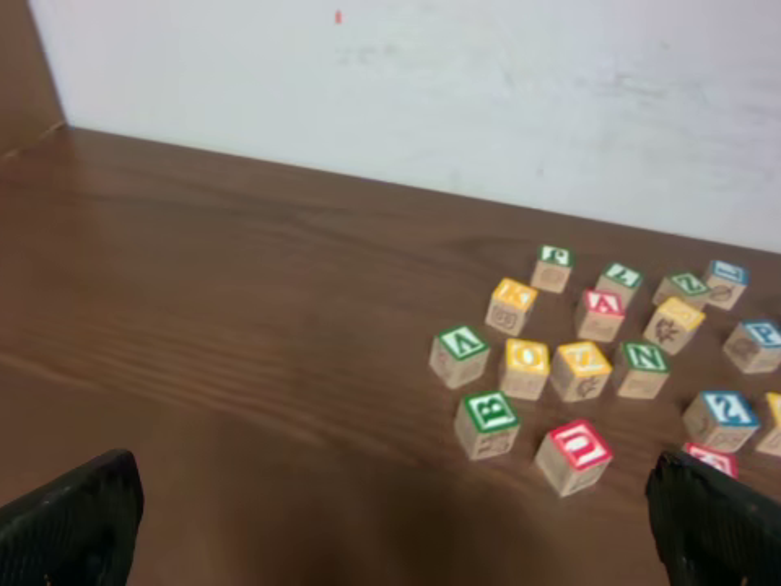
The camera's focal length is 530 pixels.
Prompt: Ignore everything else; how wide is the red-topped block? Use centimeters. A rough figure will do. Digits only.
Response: 4

